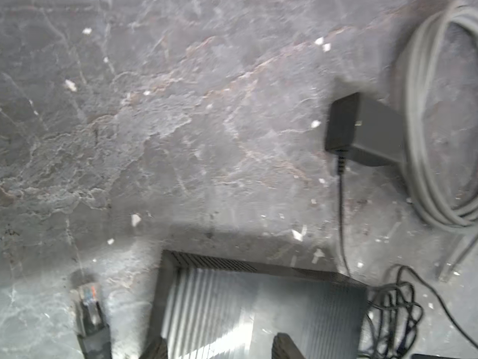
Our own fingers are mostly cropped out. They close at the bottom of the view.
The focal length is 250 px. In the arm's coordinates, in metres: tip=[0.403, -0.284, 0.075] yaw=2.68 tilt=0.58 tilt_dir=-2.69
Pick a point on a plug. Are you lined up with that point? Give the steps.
Plug: pixel (365, 127)
Where the gripper would land: (190, 315)
Gap right in the picture ≈ 0.118 m
Gap up in the picture ≈ 0.099 m
Picture right, in the arm's axes = (cos(yaw), sin(yaw)) = (cos(2.68), sin(2.68)) = (-0.895, 0.445)
Picture up, in the arm's axes = (-sin(yaw), cos(yaw)) = (-0.445, -0.895)
Move = gap right * picture right + gap up * picture up = 0.118 * (-0.895, 0.445) + 0.099 * (-0.445, -0.895) = (-0.150, -0.036) m
New position = tip + move = (0.403, -0.284) + (-0.150, -0.036) = (0.253, -0.320) m
Length of the move = sqrt((-0.150)^2 + (-0.036)^2) = 0.154 m
Lined up (within 0.02 m)? 0.154 >= 0.02, so no
